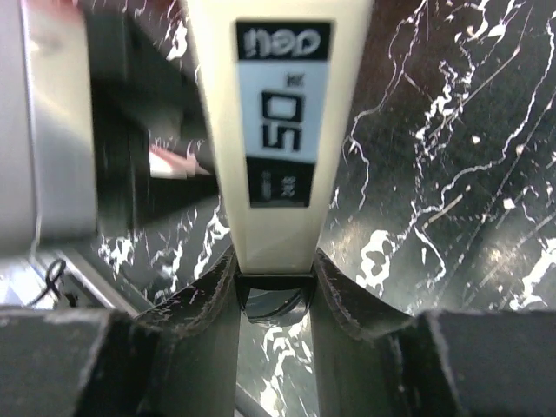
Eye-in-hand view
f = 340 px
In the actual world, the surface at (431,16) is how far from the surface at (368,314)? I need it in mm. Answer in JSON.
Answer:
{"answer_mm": 258}
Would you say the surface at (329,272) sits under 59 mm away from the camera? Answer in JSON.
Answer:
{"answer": false}
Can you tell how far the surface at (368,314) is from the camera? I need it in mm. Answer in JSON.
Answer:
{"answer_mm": 77}
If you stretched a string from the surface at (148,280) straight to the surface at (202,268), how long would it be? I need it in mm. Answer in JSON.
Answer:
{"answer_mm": 244}
